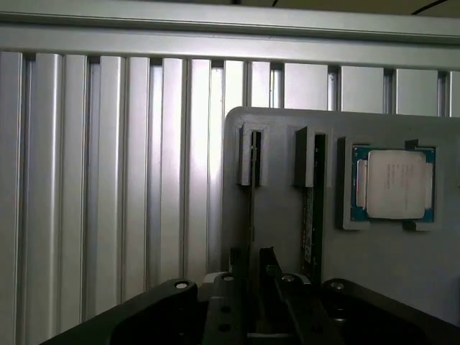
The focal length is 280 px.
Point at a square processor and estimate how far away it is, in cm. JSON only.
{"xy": [393, 182], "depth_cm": 17.2}
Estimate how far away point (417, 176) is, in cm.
17.3
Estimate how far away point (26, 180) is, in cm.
18.2
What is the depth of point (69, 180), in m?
0.183
